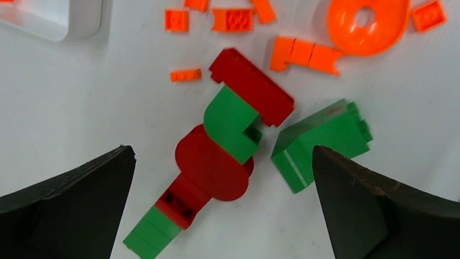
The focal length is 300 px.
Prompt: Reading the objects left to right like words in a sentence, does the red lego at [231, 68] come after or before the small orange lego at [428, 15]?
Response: Before

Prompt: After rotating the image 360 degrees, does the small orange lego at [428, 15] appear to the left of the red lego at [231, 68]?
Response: No

